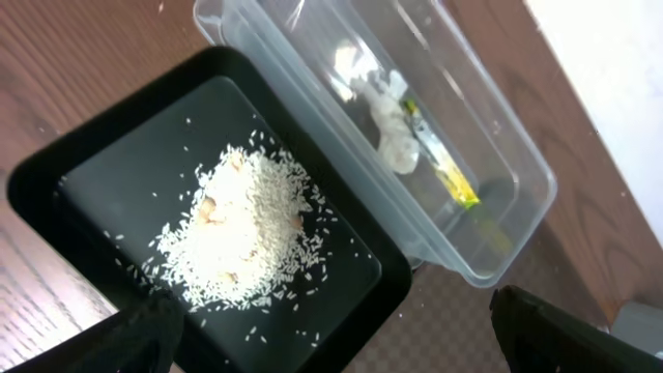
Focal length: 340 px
(1) Which side of the fingers is the black tray at [120, 159] on, and how far over?
A. left: 6.6 inches
B. right: 6.6 inches
Solution: A.
(2) How far in the gripper's pointing direction does the black tray at [120, 159] lie beyond the fingertips?
A. 6.9 inches
B. 13.7 inches
Solution: A.
